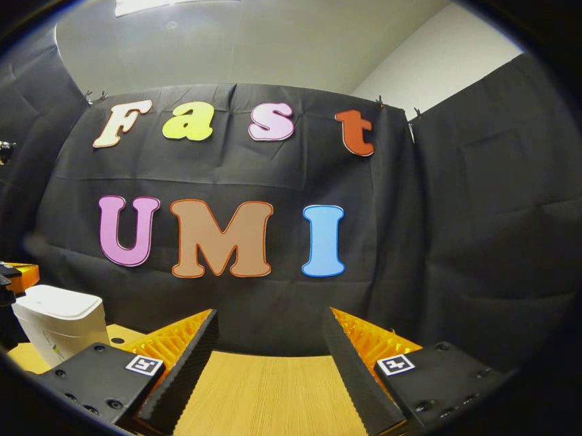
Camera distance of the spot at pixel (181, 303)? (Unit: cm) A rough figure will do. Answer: 67 centimetres
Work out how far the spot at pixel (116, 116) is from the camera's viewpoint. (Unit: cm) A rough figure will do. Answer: 79 centimetres
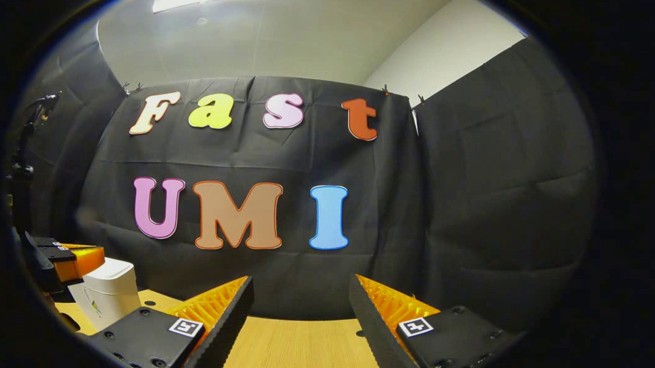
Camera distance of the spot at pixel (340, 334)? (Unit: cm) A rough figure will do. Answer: 54 centimetres
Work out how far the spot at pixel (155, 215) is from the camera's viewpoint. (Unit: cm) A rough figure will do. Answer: 65 centimetres
